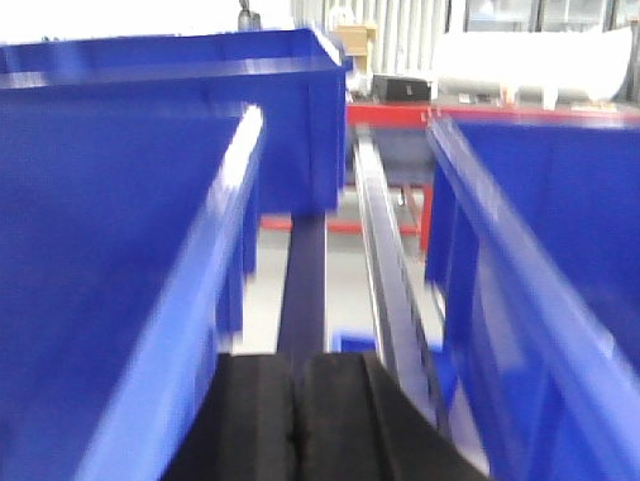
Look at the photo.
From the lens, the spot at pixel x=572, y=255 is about 23.7 inches away.
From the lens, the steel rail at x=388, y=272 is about 26.5 inches away.
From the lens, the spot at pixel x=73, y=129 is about 21.6 inches away.
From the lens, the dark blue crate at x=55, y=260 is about 23.5 inches away.
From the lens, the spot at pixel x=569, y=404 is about 9.8 inches away.
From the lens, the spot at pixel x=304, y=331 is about 20.3 inches away.
